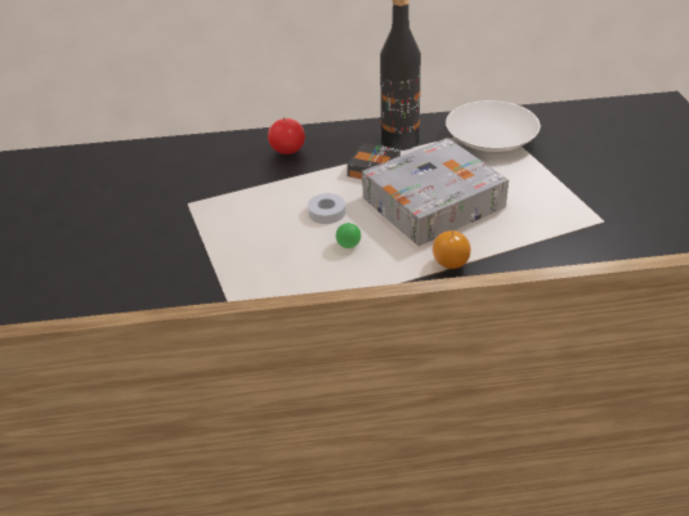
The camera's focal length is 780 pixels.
The segment joining the ball @ column 348, row 236 and the bottle @ column 399, row 80 has a length of 1 foot.
Measured in 3D, the distance from the spot at column 308, row 212 to the spot at column 412, row 111 is 1 foot.
From the look of it, the spot at column 108, row 345 is 3 feet from the camera.
